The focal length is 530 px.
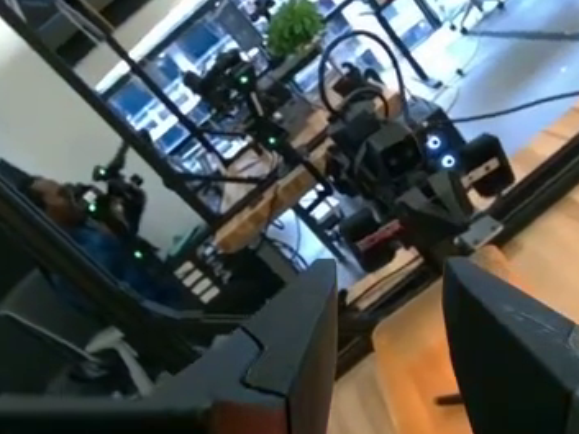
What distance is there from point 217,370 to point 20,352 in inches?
138.59

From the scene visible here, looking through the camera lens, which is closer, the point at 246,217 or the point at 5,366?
the point at 246,217

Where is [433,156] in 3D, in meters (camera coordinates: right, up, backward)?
(0.155, 0.065, -0.554)

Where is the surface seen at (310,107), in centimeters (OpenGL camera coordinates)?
(9.5, 46.0, -222.0)

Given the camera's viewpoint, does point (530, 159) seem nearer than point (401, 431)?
No

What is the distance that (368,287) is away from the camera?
2.862 feet

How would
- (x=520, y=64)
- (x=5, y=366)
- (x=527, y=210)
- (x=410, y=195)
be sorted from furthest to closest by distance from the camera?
1. (x=520, y=64)
2. (x=5, y=366)
3. (x=527, y=210)
4. (x=410, y=195)

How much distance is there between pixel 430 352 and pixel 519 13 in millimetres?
4304

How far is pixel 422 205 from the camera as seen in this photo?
0.51 m

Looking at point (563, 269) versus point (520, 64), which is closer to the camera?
point (563, 269)

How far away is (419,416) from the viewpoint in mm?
584

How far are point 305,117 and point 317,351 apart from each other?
7.051 feet

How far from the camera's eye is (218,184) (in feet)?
7.37

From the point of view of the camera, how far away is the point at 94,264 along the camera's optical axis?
0.69 m

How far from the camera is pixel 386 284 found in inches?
33.13

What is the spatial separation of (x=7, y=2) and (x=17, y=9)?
0.05 metres

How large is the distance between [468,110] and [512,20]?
1340 millimetres

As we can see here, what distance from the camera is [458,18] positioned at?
4.60 metres

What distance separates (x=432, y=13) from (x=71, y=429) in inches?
199.15

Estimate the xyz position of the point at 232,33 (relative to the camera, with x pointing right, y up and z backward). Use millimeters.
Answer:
(-462, 1520, -4426)

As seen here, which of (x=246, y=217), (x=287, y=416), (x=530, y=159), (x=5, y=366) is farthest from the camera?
(x=5, y=366)

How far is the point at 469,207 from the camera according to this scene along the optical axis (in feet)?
1.67

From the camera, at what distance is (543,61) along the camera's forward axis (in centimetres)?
317.5
